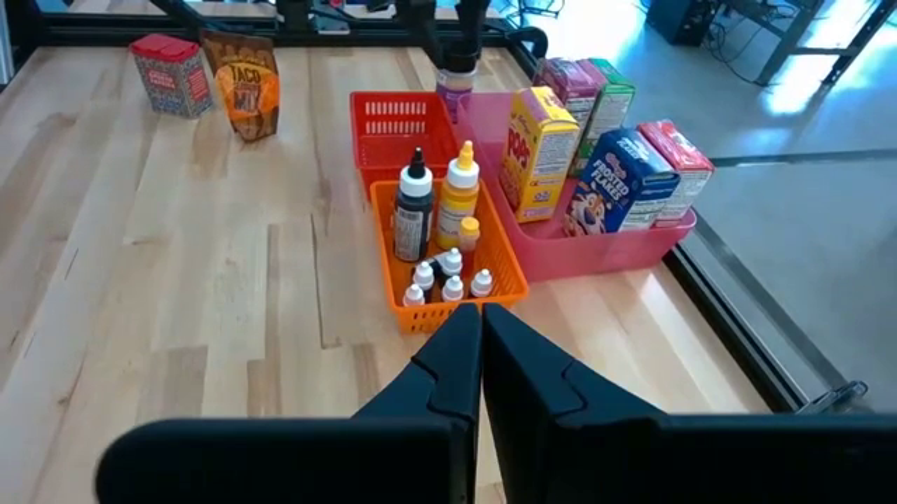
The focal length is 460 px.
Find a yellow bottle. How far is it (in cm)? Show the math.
Location: (459, 196)
Opposite edges: (440, 192), (477, 198)
Apparent span = √((477 - 440)² + (198 - 192)²) = 37 px
Actual span ≈ 3.4 cm
Distance from the camera = focal length · actual span / apparent span = 460 · 3.4 / 37 = 42.3 cm
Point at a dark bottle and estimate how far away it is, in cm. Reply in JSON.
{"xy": [414, 210], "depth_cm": 39.9}
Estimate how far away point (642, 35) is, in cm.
320.7
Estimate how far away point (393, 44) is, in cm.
76.1
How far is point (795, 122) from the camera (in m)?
2.607
